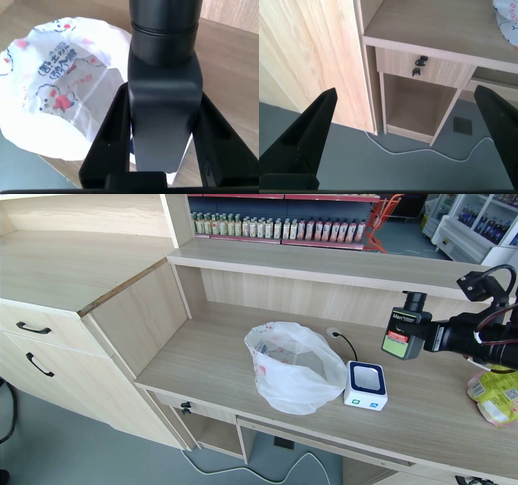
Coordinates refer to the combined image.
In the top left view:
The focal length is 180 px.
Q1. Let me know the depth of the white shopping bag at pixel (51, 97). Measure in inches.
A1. 17.3 in from the camera.

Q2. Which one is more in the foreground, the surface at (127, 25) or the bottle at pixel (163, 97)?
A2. The bottle at pixel (163, 97) is closer.

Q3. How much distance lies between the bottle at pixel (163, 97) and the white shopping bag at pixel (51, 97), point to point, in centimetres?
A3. approx 41.3 cm

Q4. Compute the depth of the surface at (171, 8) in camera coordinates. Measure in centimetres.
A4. Around 6.4 cm.

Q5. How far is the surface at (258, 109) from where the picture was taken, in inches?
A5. It's roughly 12.4 in from the lens.

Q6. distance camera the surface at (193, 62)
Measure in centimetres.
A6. Depth: 8.3 cm.

